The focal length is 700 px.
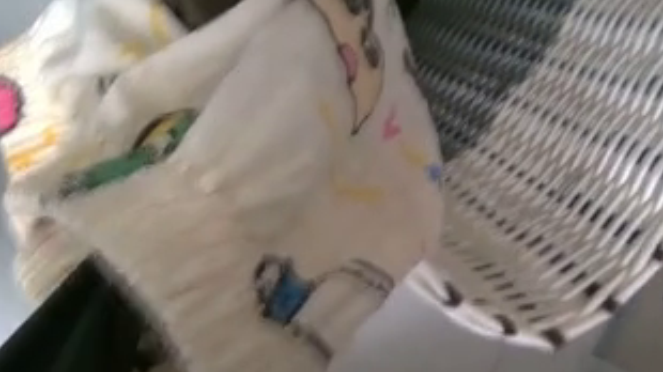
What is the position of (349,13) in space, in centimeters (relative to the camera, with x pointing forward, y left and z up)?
(16.4, -0.4, 3.9)

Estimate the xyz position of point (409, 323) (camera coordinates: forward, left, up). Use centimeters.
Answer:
(80.2, -9.1, -16.3)

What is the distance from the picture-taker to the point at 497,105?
408 millimetres

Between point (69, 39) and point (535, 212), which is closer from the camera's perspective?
point (69, 39)

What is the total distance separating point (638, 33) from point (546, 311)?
0.511ft

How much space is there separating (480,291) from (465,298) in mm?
32

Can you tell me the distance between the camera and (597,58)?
0.368 m

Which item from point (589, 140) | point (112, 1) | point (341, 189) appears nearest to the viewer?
point (341, 189)

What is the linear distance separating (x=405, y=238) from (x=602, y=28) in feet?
0.892

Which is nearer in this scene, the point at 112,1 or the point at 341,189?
the point at 341,189

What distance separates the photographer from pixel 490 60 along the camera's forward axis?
0.431 meters

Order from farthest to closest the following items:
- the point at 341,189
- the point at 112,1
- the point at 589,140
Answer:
the point at 589,140 > the point at 112,1 > the point at 341,189

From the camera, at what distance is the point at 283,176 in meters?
0.128

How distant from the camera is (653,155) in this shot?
31.6 centimetres

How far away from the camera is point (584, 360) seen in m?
0.923

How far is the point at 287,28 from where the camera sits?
0.143 metres

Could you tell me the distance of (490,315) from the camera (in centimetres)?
26.7

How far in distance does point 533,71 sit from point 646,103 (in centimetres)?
8.2

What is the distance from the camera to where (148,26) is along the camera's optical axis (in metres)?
0.176

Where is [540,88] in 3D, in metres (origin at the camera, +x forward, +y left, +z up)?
(0.390, -0.116, 0.054)

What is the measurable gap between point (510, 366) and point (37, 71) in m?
0.802
